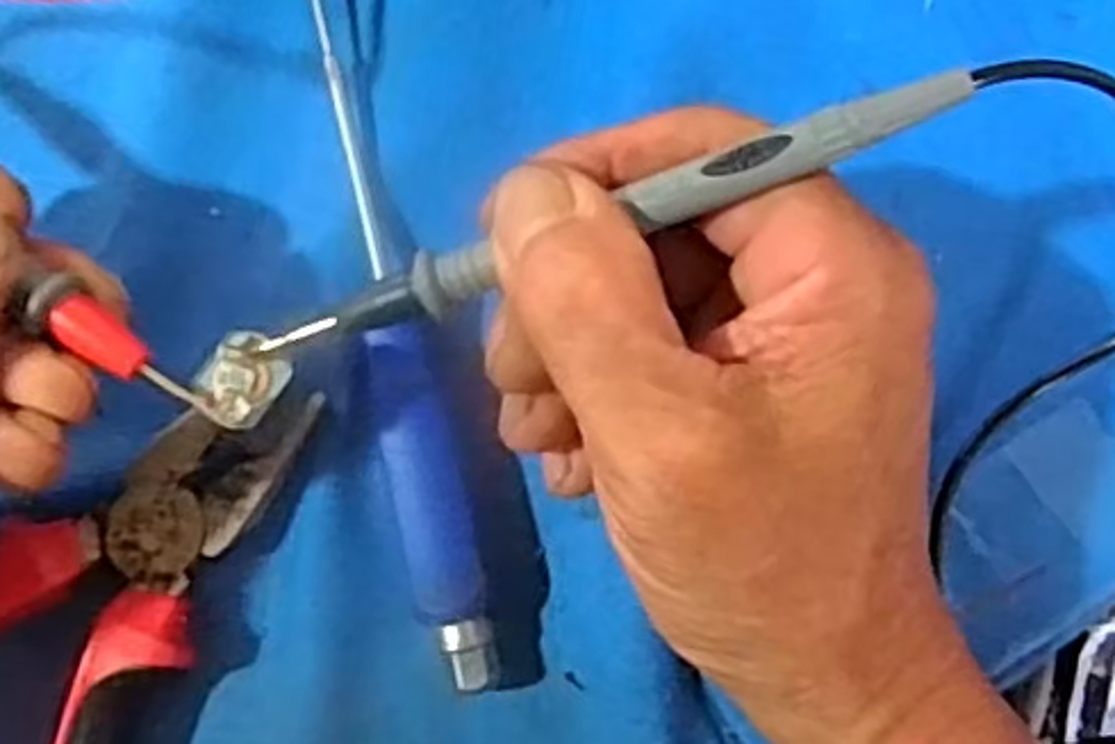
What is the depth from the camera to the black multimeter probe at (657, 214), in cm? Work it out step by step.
Edge pixels: (257, 350), (978, 87)
Physical span parallel to the image plane ≈ 14.8 cm
Span in the image = √((978 - 257)² + (350 - 87)²) = 767 px
Focal length ≈ 1270 px
Distance = focal length · physical span / span in the image = 1270 · 14.8 / 767 = 24.5 cm
